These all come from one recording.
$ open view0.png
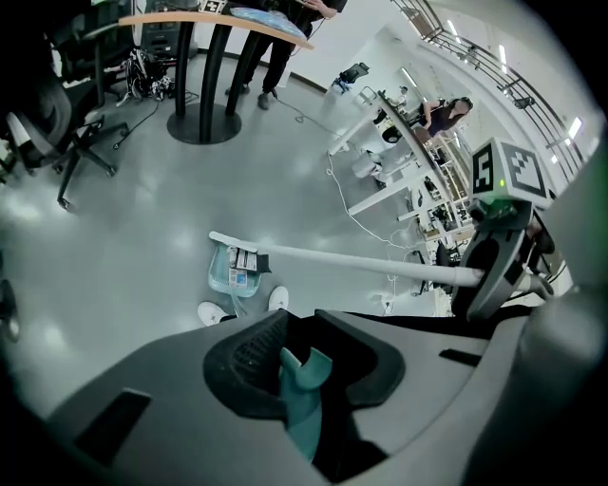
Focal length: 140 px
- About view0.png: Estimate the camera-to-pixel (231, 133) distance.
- 33.9 in
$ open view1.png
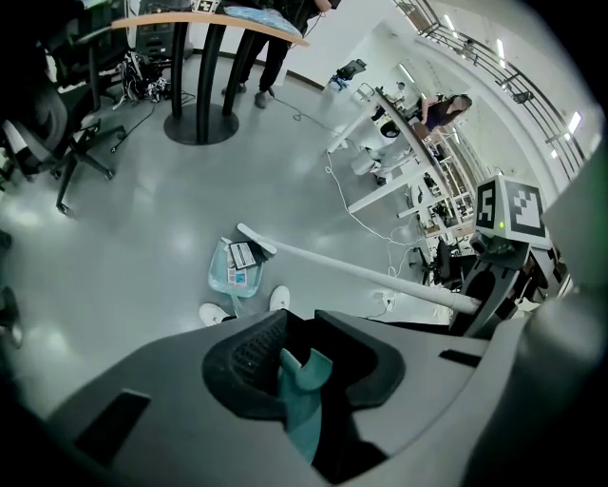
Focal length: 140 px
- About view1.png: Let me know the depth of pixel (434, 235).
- 95.3 in
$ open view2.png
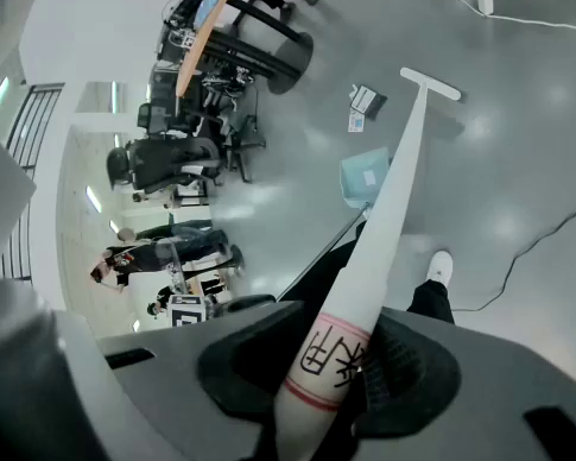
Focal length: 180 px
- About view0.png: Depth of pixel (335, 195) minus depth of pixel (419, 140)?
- 21.6 in
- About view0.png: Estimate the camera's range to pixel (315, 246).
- 38.9 in
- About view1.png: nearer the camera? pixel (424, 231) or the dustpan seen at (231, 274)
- the dustpan seen at (231, 274)
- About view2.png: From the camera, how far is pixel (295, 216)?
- 53.2 in
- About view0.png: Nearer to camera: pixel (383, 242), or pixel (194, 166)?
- pixel (194, 166)
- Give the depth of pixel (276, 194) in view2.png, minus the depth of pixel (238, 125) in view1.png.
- 23.2 in
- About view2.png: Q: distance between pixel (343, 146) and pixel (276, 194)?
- 28.5 in
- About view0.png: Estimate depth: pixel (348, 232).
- 47.4 in
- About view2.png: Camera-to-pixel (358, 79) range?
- 30.1 in
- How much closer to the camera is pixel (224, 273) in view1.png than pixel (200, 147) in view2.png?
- 24.9 in
